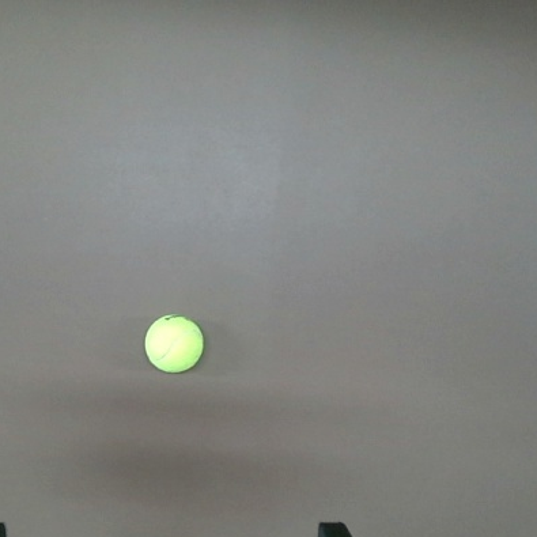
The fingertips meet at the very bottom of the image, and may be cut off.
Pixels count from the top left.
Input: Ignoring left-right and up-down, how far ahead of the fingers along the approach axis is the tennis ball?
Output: 0.430 metres from the fingertips.
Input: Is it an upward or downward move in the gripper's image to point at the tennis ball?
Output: That's a move up.
